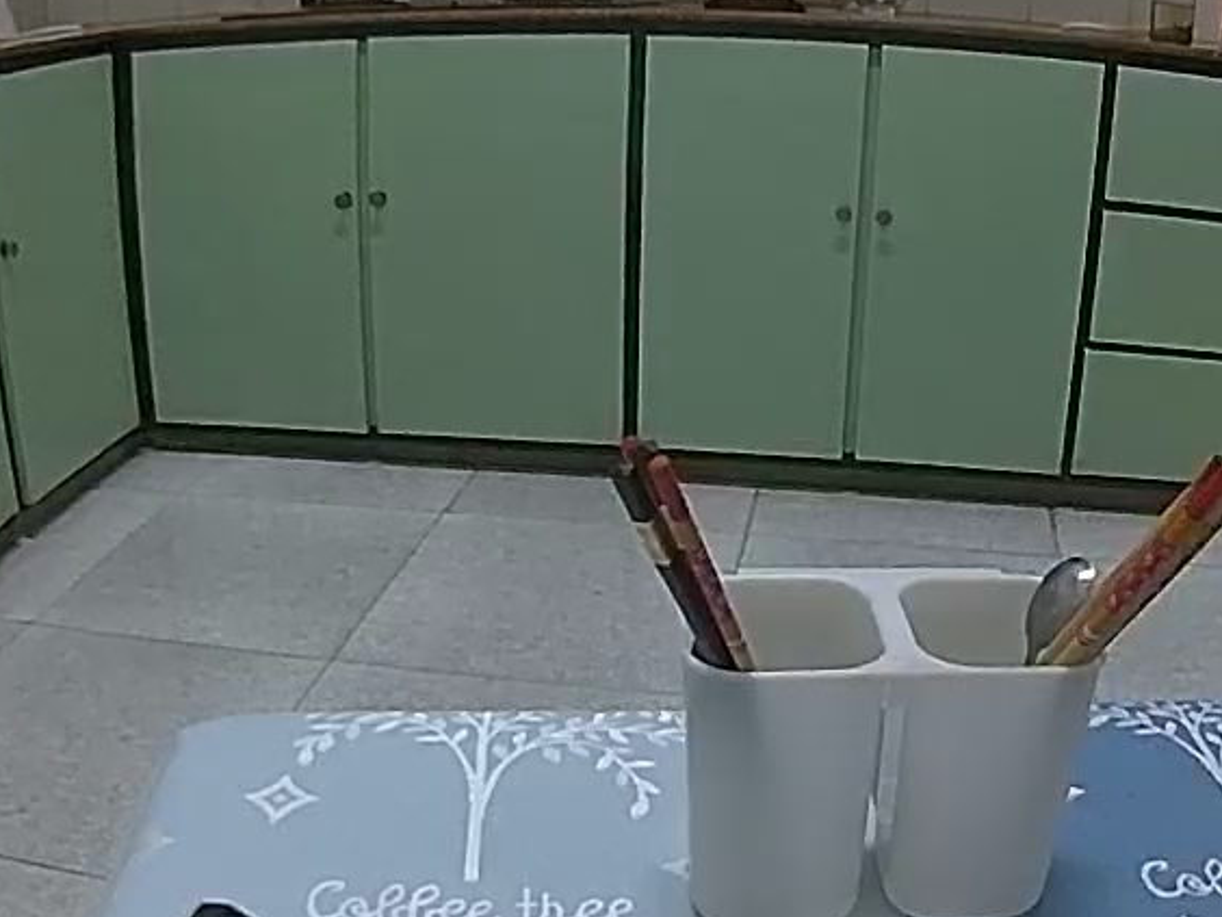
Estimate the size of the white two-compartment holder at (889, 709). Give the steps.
Physical span ≈ 14.2 cm
Edge pixels: (688, 754), (1077, 742)
Span in the image = √((1077 - 688)² + (754 - 742)²) = 389 px
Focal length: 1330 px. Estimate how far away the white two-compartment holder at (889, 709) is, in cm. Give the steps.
Depth = focal length × physical span / span in the image = 1330 × 14.2 / 389 = 48.6 cm
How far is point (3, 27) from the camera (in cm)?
229.7
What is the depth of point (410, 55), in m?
1.99
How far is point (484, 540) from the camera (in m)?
2.01
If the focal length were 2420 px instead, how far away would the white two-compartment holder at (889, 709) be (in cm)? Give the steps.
Depth = focal length × physical span / span in the image = 2420 × 14.2 / 389 = 88.3 cm
